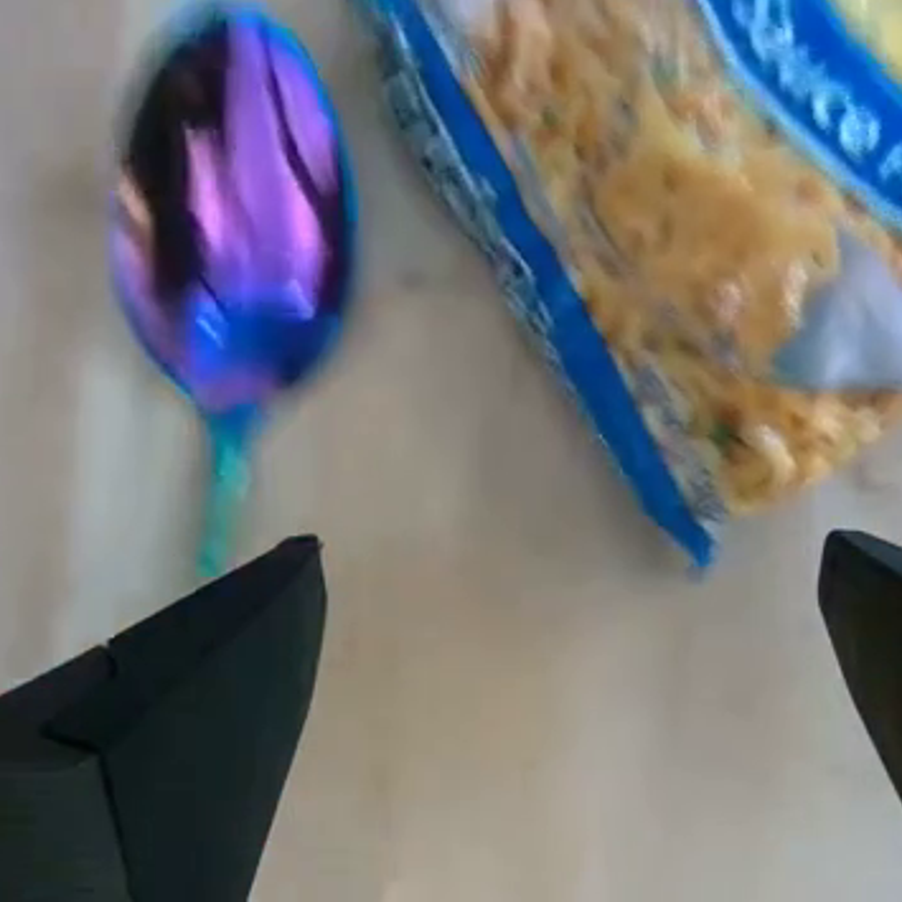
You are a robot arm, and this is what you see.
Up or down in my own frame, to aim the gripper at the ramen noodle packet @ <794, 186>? Up
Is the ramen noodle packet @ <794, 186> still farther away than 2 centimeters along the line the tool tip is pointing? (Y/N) Y
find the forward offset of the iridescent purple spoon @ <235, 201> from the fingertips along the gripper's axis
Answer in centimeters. 4.0 centimeters
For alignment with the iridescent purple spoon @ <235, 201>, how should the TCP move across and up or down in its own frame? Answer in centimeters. 5.6 centimeters left, then 4.5 centimeters up
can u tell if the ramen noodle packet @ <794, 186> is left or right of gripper Right
